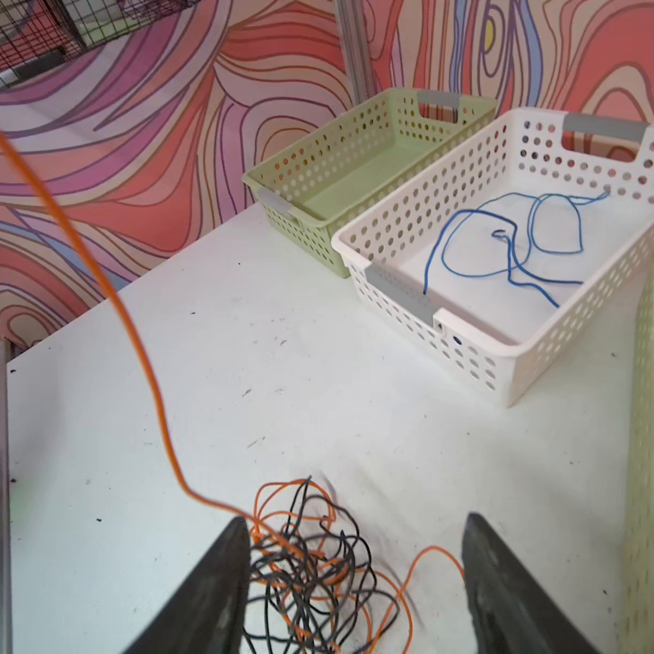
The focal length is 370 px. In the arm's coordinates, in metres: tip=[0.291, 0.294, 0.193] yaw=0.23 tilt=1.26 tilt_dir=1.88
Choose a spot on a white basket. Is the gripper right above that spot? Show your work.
White basket: at (510, 316)
Where the gripper would land: (413, 636)
Offset right in the image ≈ 0.120 m
Offset up in the image ≈ 0.217 m
Image right, in the arm's axes = (cos(yaw), sin(yaw)) = (cos(0.23), sin(0.23)) = (0.974, 0.228)
Image up, in the arm's axes = (-sin(yaw), cos(yaw)) = (-0.228, 0.974)
Move = offset right · image right + offset up · image up = 0.120 · (0.974, 0.228) + 0.217 · (-0.228, 0.974) = (0.067, 0.239) m
Target = tip + move = (0.291, 0.294) + (0.067, 0.239) = (0.358, 0.533) m
Length of the move = √(0.067² + 0.239²) = 0.248 m
Lined up (within 0.02 m)? 0.248 ≥ 0.02, so no
